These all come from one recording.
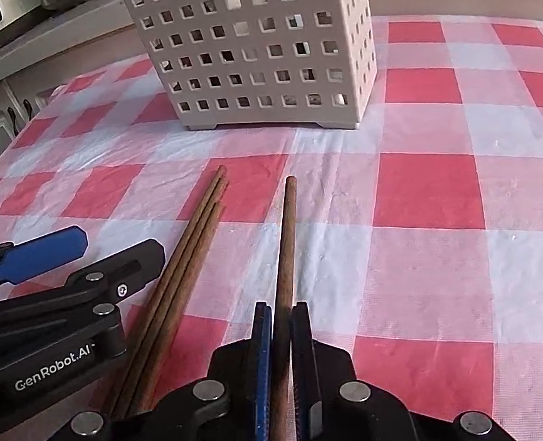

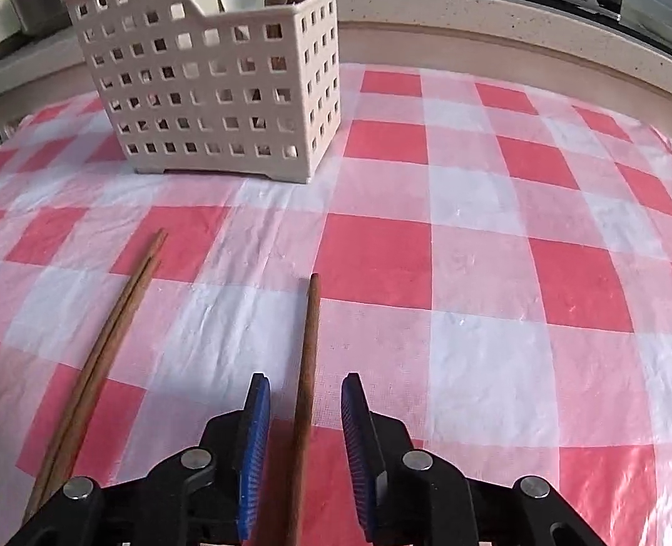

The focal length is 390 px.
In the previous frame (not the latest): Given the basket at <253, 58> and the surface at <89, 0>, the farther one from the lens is the surface at <89, 0>.
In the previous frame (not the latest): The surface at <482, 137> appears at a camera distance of 209 millimeters.
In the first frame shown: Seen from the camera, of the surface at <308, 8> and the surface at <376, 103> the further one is the surface at <376, 103>.
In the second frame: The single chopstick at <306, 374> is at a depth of 147 millimeters.
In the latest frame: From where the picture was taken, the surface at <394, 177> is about 232 millimeters away.
